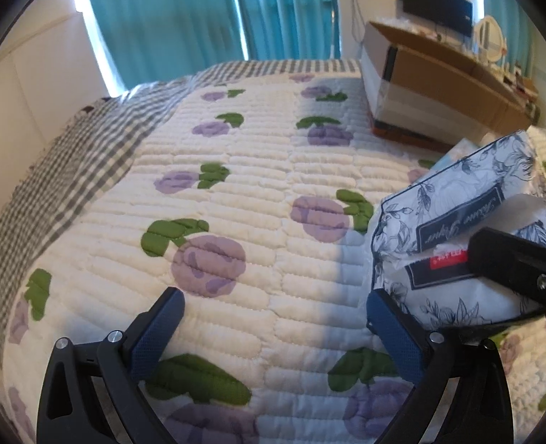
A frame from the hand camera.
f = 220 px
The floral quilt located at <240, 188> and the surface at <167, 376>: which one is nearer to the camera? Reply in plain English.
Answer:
The surface at <167, 376>, by the look of it.
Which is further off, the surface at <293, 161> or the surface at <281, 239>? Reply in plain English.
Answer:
The surface at <293, 161> is further.
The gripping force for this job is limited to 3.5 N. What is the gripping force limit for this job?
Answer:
The gripping force limit is 3.5 N.
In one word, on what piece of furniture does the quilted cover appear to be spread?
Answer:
Bed
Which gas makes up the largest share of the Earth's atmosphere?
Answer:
Nitrogen
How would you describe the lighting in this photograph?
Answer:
The scene is lit by soft daylight, with brighter light entering around the curtains.
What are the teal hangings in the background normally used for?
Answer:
Covering a window
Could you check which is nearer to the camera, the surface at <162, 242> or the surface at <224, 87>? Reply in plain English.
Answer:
The surface at <162, 242> is closer to the camera.
